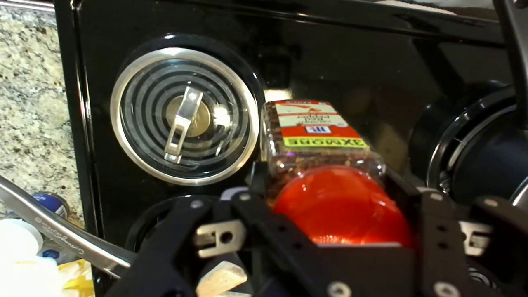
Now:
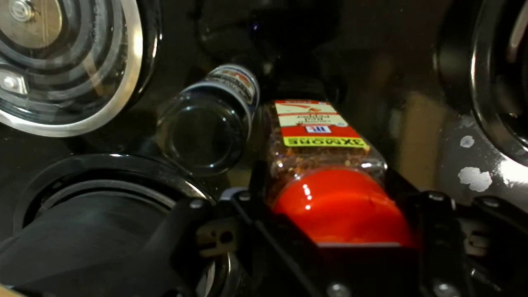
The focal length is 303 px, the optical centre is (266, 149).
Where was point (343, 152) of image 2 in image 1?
moved
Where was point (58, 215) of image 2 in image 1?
hidden
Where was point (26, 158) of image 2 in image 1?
[152, 193]
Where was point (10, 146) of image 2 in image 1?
[143, 185]
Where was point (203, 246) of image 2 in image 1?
on the gripper
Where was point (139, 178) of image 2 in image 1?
hidden
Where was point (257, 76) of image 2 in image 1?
hidden
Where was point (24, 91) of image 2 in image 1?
[177, 162]
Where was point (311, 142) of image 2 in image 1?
moved
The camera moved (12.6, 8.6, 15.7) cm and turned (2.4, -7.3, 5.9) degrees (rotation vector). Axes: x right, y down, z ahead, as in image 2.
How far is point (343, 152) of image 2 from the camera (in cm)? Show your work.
Match in image 1: it moved, so can't triangulate
Depth ~ 14.8 cm
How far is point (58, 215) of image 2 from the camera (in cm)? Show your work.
Match in image 1: hidden, so can't triangulate
Depth ~ 24.1 cm
